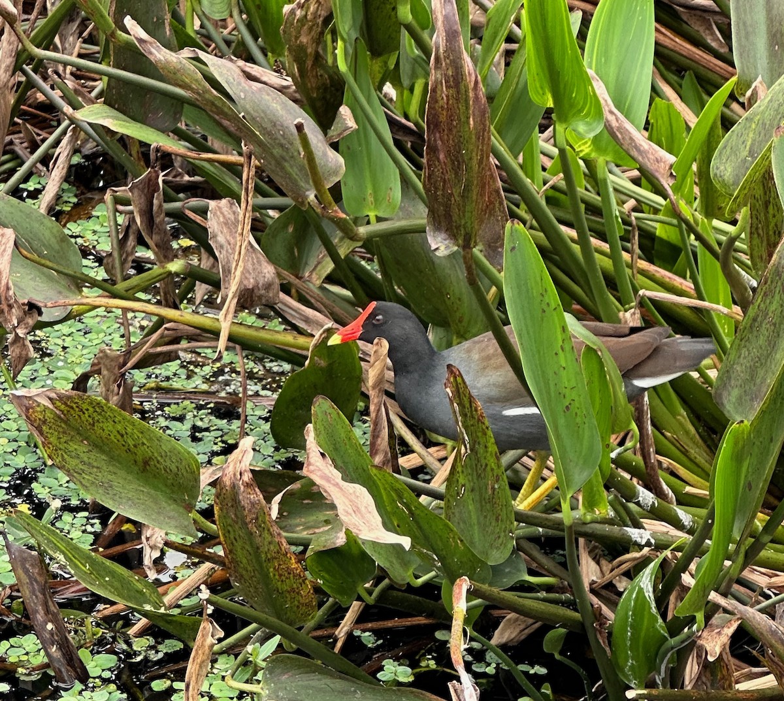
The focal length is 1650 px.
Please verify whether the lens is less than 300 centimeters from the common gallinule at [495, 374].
Yes.
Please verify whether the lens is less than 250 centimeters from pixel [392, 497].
Yes.
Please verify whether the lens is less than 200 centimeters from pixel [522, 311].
Yes.
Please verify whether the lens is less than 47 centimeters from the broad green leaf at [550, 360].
No.
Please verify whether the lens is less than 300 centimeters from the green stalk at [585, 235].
Yes.
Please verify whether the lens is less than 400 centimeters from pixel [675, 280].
Yes.
